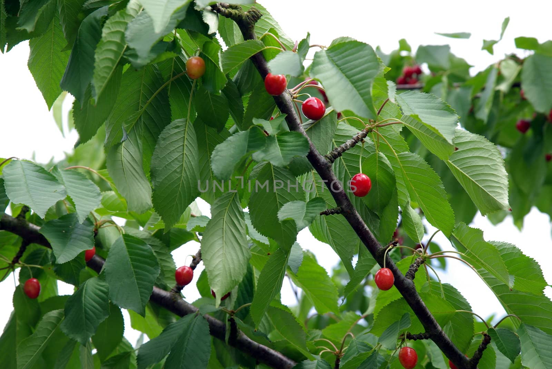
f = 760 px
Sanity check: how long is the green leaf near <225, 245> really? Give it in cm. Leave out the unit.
9.8
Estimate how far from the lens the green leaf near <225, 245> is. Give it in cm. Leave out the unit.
65.0
